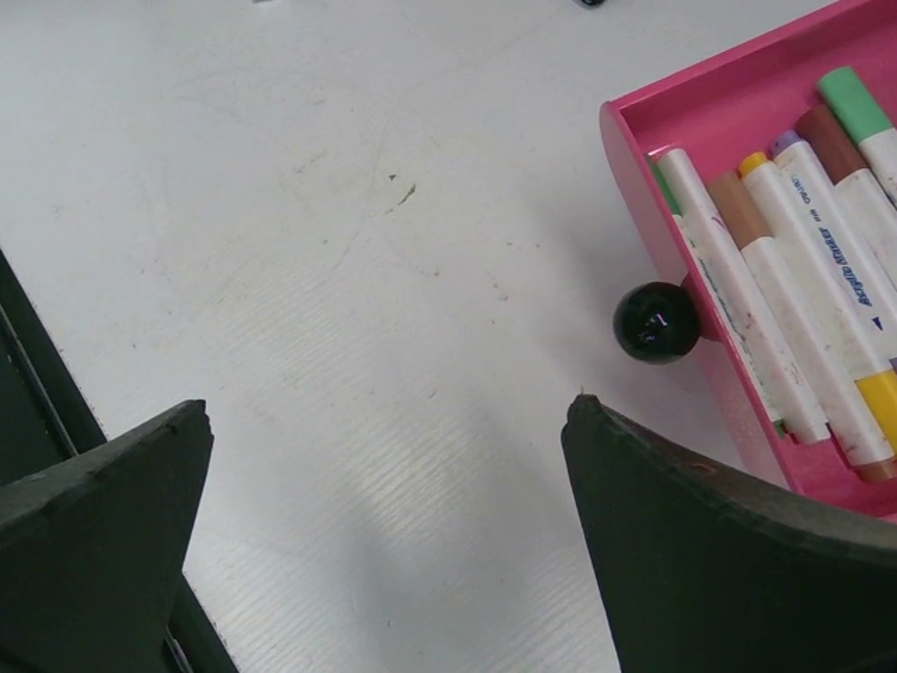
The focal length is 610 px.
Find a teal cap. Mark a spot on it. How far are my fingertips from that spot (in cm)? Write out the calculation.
Where the fingertips would meet: at (387, 414), depth ~ 14.9 cm
Teal cap: at (847, 94), depth ~ 22.5 cm
Ahead = object depth - fingertip depth = 22.5 - 14.9 = 7.6 cm
Right of the fingertips ~ 17.2 cm
Down from the fingertips ~ -11.1 cm
Total distance = sqrt(ahead**2 + right**2 + down**2) = sqrt(7.6**2 + 17.2**2 + (-11.1)**2) = 21.8 cm
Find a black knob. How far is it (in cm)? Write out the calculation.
Pixel: (656, 323)
Edges: (616, 340), (694, 308)
Apparent size = sqrt((694 - 616)**2 + (340 - 308)**2) = 84 px
True size ~ 2.9 cm
Depth = focal length * true size / apparent size = 610 * 2.9 / 84 = 21.1 cm
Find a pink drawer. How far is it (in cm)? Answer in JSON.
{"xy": [715, 111], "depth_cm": 24.3}
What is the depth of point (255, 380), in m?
0.354
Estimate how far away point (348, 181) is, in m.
0.386
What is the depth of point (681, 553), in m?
0.090
